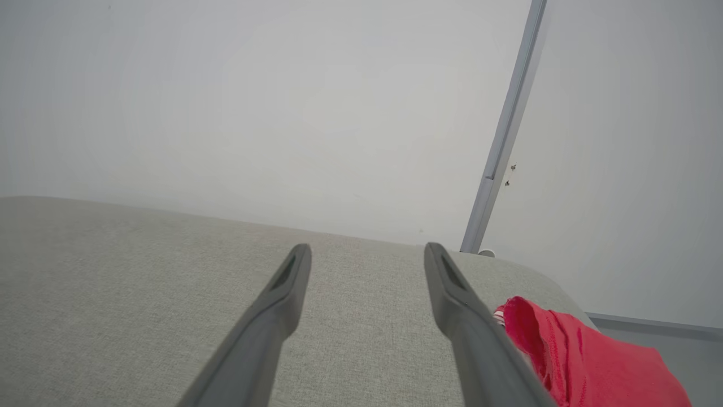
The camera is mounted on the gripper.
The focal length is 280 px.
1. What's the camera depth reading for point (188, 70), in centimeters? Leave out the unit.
55.2
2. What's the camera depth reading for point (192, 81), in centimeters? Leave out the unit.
56.0
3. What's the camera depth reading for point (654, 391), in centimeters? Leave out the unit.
23.5
